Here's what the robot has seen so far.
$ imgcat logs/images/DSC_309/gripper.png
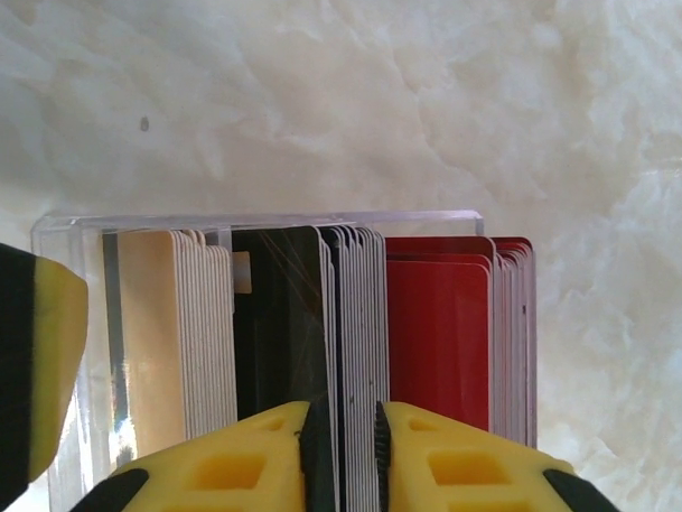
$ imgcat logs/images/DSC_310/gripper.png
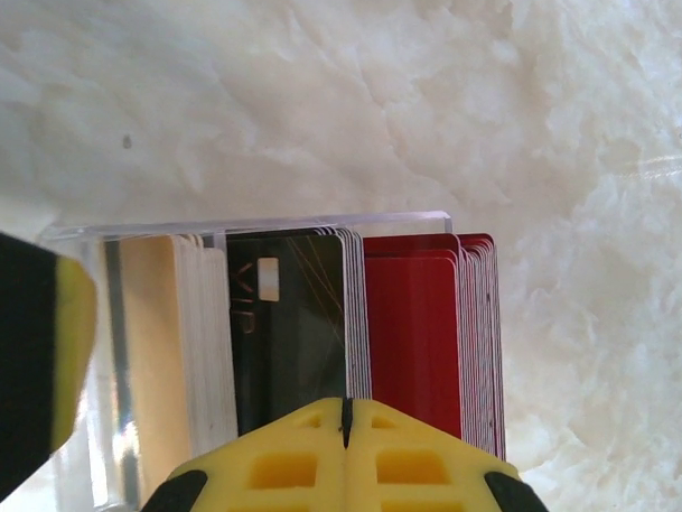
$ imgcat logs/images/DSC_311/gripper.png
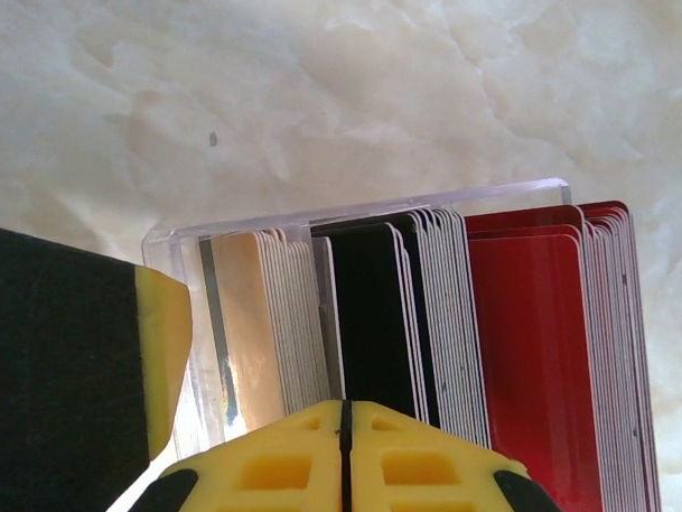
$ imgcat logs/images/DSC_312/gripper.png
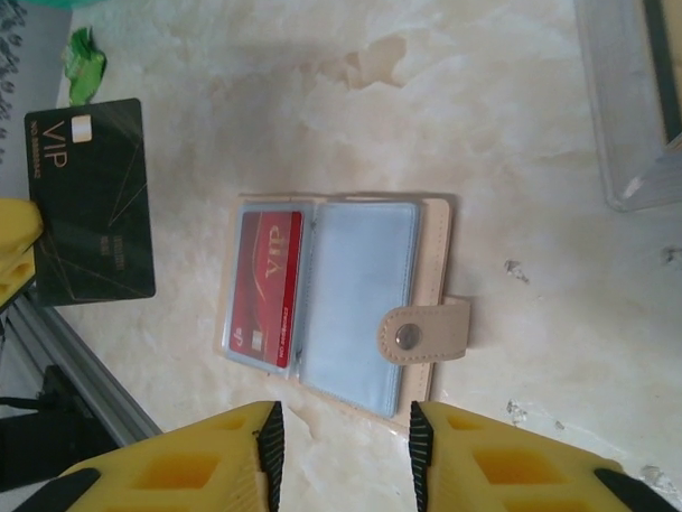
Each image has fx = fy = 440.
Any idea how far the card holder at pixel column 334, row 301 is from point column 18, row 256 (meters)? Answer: 0.142
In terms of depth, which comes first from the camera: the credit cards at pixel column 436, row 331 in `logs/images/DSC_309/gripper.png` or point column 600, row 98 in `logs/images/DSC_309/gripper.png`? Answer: credit cards at pixel column 436, row 331 in `logs/images/DSC_309/gripper.png`
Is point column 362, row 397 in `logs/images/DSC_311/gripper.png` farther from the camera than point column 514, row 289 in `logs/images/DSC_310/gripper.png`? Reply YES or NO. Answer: NO
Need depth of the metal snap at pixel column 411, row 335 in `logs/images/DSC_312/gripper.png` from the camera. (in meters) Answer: 0.166
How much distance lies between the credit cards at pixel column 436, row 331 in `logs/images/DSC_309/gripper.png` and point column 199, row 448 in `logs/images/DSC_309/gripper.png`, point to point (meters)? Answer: 0.055
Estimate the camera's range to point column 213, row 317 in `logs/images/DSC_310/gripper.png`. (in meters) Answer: 0.112
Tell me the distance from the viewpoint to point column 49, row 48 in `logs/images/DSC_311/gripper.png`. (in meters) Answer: 0.144
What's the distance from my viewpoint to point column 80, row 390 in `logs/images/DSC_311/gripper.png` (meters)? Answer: 0.065
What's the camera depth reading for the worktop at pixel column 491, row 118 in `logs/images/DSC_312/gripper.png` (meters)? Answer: 0.184
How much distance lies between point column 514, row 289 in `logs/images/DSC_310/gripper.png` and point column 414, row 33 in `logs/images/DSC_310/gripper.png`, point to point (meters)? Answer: 0.135
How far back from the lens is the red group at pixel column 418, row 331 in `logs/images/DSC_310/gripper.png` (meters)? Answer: 0.116
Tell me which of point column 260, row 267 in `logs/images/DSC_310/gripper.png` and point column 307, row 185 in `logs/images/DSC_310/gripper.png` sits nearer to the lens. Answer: point column 260, row 267 in `logs/images/DSC_310/gripper.png`
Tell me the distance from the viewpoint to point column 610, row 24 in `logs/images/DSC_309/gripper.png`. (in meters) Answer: 0.223
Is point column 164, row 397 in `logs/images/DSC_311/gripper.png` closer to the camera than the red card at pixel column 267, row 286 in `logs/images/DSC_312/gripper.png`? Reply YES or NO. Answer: YES
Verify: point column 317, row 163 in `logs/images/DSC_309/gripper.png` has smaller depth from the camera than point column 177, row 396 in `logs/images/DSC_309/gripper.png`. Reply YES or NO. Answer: NO
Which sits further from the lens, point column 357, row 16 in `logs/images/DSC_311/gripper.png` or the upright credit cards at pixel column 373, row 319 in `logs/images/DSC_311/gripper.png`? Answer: point column 357, row 16 in `logs/images/DSC_311/gripper.png`
